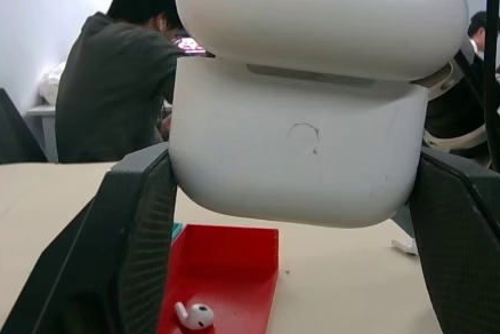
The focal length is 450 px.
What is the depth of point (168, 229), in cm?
8.9
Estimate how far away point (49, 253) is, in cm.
6.6
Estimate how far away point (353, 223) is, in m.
0.090
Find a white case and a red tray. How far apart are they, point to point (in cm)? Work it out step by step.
White case: at (317, 86), depth ≈ 8.7 cm
Red tray: at (224, 305), depth ≈ 32.0 cm
Offset in the image plane ≈ 13.9 cm
Depth offset = 32.0 − 8.7 = 23.3 cm
Distance = √(offset in the image plane² + depth offset²) = √(13.9² + 23.3²) = 27.1 cm
